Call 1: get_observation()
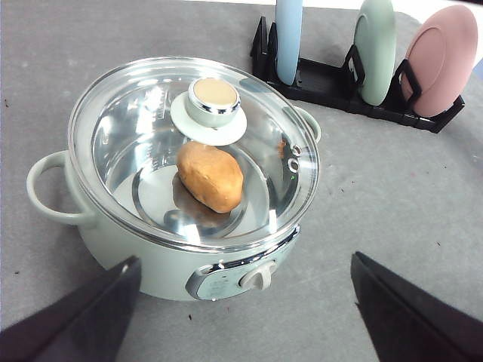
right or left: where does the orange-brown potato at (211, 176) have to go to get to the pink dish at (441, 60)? right
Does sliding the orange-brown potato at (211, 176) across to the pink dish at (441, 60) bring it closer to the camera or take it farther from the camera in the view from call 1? farther
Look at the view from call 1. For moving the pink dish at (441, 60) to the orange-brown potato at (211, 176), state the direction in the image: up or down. down
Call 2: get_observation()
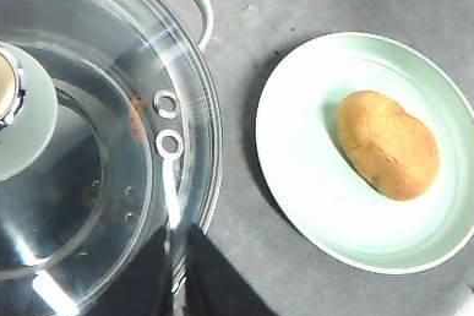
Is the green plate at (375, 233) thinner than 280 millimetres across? yes
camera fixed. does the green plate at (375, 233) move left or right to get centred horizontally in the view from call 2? left
